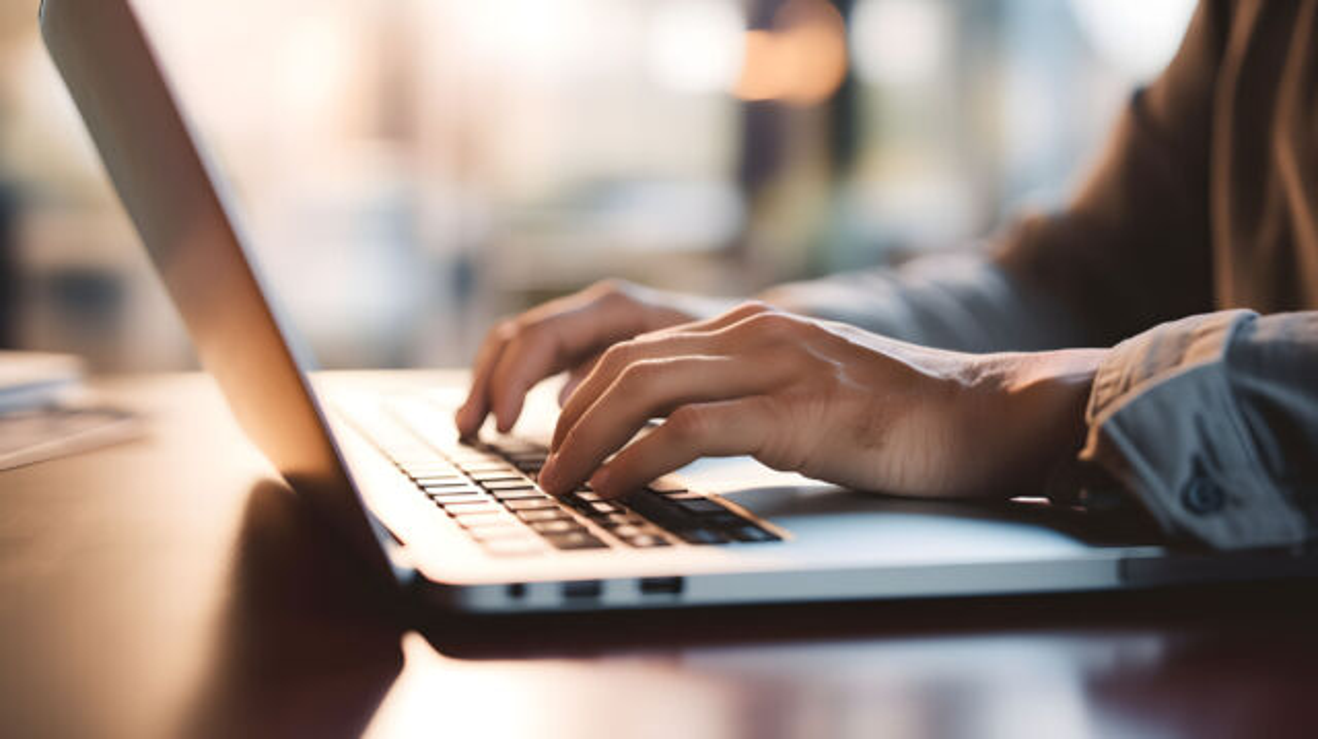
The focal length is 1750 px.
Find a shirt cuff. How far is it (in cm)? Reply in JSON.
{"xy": [1187, 435], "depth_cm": 56.0}
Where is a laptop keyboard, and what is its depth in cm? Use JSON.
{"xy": [536, 515], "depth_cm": 56.4}
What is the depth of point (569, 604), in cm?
49.6
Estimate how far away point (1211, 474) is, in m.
0.551
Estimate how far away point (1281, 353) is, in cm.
57.5
